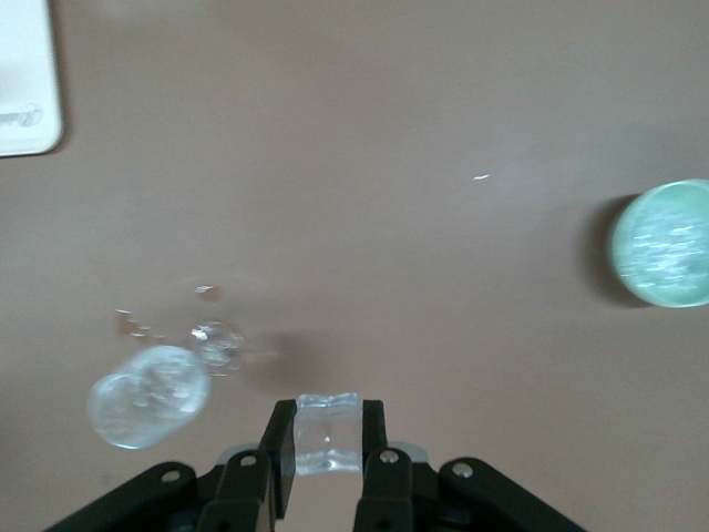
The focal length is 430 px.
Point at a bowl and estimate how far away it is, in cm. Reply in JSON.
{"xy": [665, 243], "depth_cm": 48.2}
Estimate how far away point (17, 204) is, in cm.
54.0
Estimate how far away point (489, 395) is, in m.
0.531
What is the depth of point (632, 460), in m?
0.529
